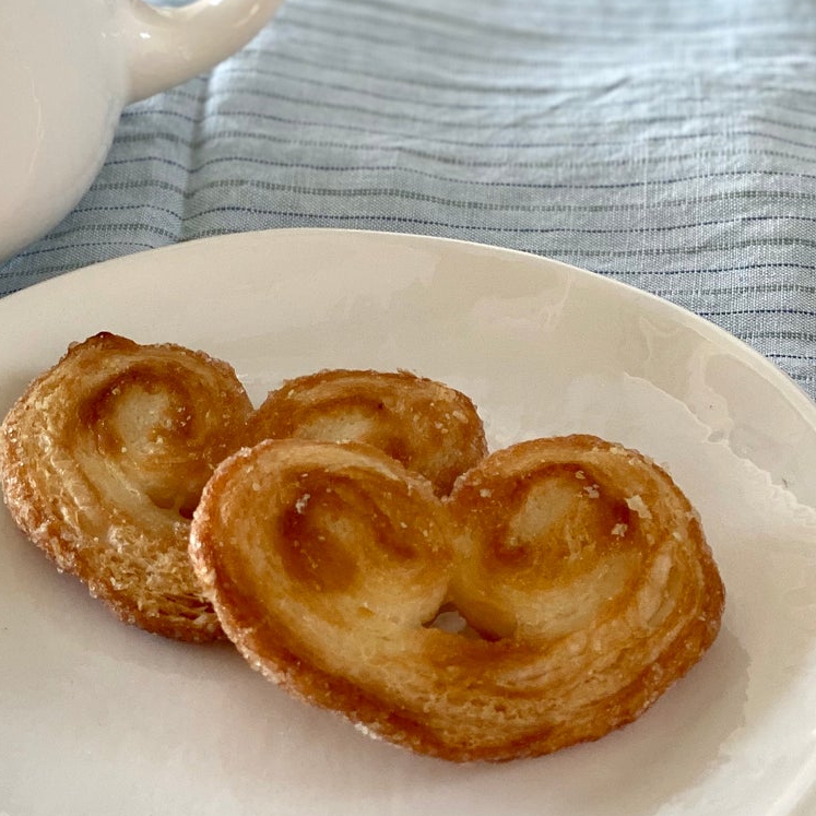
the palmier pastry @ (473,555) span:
8cm
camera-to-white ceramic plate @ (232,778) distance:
48cm
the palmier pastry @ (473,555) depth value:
49cm
